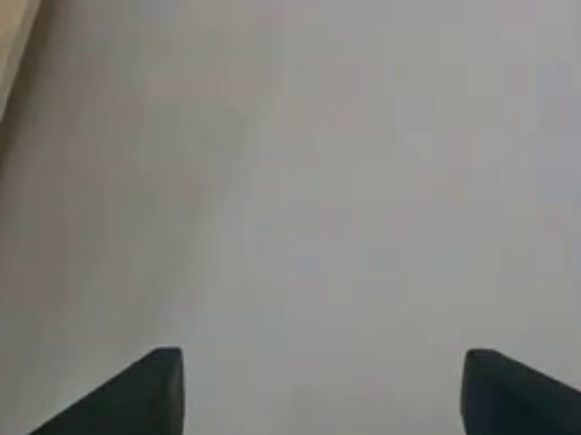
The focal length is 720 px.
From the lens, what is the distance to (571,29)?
39.7cm

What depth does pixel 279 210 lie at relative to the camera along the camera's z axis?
37.3cm

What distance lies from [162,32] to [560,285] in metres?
0.25

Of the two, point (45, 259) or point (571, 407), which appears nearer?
point (571, 407)

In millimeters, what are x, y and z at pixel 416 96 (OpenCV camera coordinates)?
(67, -64, 389)

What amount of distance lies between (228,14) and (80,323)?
0.621ft

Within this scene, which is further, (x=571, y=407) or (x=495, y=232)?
(x=495, y=232)

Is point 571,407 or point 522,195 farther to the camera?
point 522,195

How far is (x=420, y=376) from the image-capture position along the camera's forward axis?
0.35 meters

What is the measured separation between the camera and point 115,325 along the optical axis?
36.0 cm

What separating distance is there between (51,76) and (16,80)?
0.067 feet

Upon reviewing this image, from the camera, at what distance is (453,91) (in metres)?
0.39

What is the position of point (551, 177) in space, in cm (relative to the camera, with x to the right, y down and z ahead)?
(13.3, -2.0, 37.3)

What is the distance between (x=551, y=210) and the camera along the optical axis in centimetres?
36.8

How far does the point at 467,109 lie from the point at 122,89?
0.19 meters

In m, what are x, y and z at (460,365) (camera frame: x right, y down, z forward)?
(0.082, 0.072, 0.347)

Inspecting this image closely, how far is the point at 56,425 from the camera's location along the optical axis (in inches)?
2.98

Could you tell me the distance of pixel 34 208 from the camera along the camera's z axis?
380 millimetres

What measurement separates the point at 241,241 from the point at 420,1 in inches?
6.61

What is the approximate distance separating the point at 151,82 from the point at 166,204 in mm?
72

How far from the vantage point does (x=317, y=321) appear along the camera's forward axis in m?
0.36
